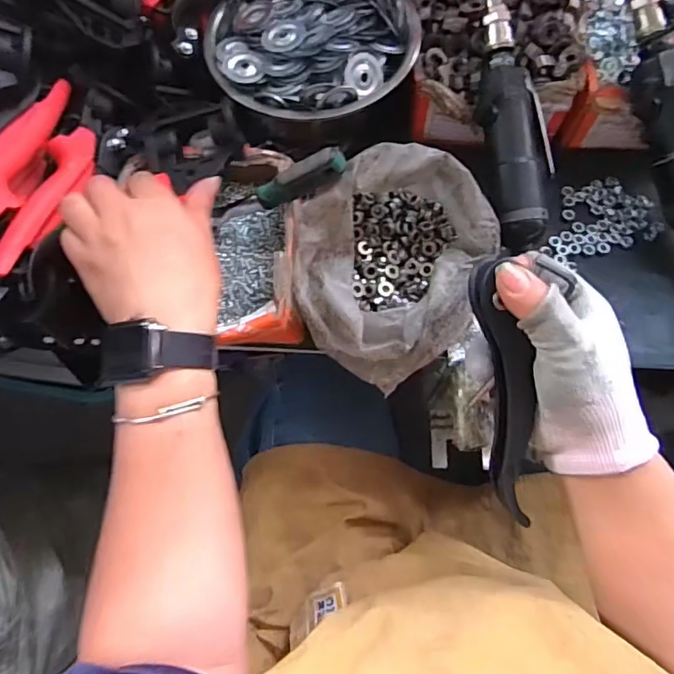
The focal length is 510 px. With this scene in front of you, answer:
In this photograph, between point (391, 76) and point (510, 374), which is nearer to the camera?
point (510, 374)

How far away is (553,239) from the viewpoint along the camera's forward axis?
0.443m

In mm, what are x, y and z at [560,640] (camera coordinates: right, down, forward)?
(118, 158, 282)

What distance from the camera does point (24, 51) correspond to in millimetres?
336

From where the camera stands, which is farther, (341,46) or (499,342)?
(341,46)

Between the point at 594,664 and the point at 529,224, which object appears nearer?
the point at 594,664

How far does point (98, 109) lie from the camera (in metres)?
0.396

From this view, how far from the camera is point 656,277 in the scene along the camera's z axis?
0.433 metres

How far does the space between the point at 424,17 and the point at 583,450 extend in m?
0.375

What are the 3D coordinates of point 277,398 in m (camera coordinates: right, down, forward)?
(-0.063, 0.062, 0.543)

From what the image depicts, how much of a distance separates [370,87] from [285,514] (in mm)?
386

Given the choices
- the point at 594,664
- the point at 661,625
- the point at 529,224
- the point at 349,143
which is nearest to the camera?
the point at 594,664

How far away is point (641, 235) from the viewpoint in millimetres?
439

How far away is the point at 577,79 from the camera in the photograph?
1.337 ft

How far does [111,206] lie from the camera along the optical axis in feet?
1.047

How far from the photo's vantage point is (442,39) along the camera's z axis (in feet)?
1.410

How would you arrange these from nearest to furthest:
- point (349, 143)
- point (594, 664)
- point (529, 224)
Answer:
1. point (594, 664)
2. point (529, 224)
3. point (349, 143)

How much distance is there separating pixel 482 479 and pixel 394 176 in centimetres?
36.5

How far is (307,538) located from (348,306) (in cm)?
22.8

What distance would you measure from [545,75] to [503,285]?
0.251 m

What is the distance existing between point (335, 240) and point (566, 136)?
0.242m

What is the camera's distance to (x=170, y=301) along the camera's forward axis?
29.9 cm

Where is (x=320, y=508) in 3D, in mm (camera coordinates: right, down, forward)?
(-16, 152, 471)
